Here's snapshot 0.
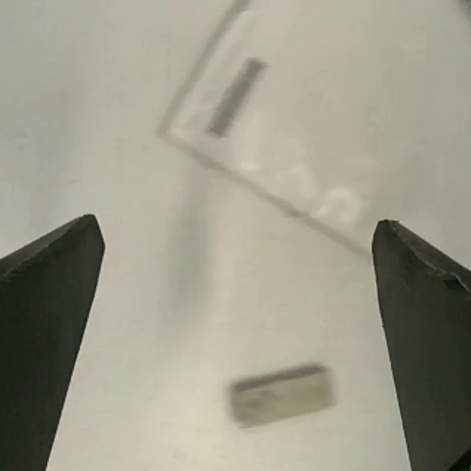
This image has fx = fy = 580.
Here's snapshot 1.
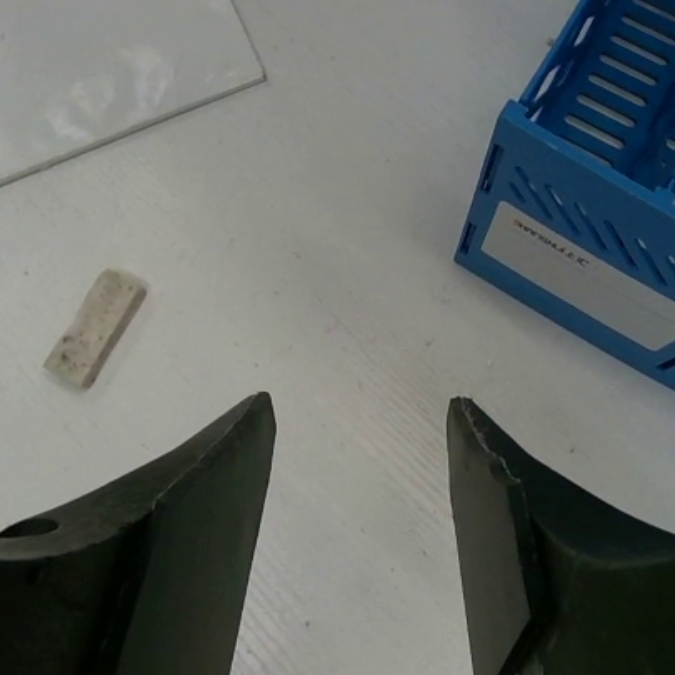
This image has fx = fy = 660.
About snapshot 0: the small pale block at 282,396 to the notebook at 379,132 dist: 15.6 centimeters
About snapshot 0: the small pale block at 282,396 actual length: 5.7 centimeters
